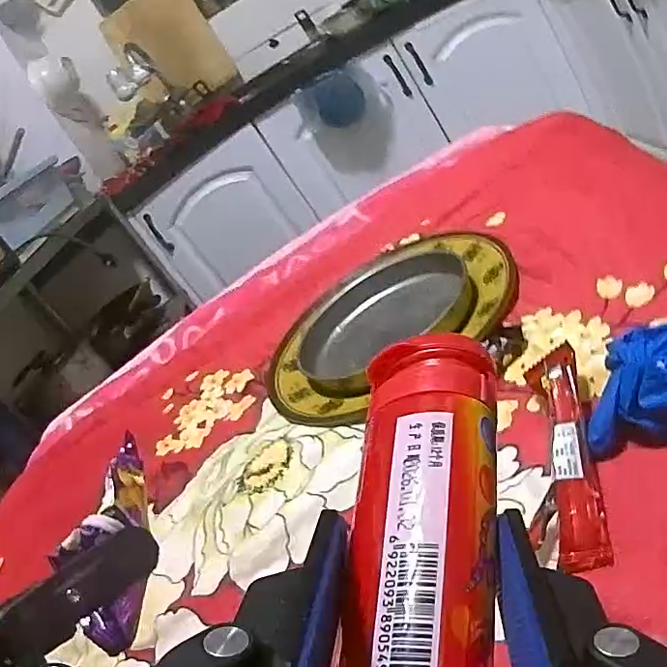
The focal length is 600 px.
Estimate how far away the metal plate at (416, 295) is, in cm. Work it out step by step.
Real size ≈ 14.0 cm
Edges: (304, 370), (463, 264)
Size in the image = √((463 − 304)² + (370 − 264)²) = 191 px
Distance = focal length × real size ÷ size in the image = 600 × 14.0 ÷ 191 = 44.0 cm
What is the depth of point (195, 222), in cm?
148.8
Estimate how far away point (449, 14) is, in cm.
132.8
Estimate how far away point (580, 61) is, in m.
1.385
